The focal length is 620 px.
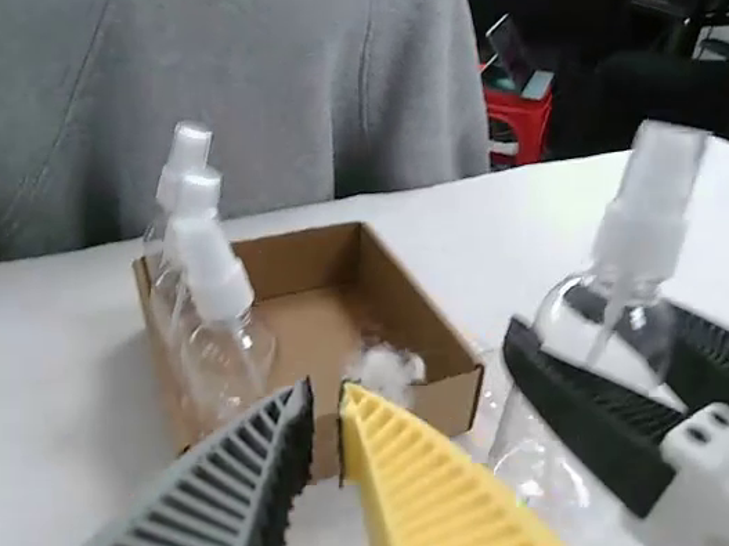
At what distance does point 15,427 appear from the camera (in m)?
0.35

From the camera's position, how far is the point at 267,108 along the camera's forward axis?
0.49 metres

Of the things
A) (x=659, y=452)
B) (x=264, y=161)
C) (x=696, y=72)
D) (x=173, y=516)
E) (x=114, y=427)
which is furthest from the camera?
(x=696, y=72)

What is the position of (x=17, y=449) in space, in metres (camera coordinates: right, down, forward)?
(-0.186, 0.095, 0.336)

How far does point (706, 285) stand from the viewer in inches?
19.48

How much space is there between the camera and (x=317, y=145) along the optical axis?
524mm

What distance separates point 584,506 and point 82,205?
402mm

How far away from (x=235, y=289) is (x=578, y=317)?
138mm

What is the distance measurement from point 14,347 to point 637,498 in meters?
0.38

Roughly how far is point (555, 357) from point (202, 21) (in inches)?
14.24

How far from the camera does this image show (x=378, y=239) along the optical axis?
423mm

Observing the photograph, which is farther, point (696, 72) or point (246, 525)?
point (696, 72)

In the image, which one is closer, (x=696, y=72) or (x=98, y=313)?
(x=98, y=313)

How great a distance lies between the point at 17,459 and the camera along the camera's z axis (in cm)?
33.2

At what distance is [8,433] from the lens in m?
0.34

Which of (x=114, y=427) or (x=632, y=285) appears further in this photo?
(x=114, y=427)

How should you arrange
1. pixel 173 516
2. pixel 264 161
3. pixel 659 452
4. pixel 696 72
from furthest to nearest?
pixel 696 72 → pixel 264 161 → pixel 659 452 → pixel 173 516

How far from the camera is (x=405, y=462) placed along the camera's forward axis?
0.352 feet

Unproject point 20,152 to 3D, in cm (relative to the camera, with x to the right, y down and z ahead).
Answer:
(-24.2, -8.4, 43.9)

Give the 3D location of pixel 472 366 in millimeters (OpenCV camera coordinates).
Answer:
(57, 50, 333)

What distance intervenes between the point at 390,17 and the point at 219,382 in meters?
0.36

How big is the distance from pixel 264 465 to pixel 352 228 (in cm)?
34.5

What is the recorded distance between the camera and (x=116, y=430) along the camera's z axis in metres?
0.35
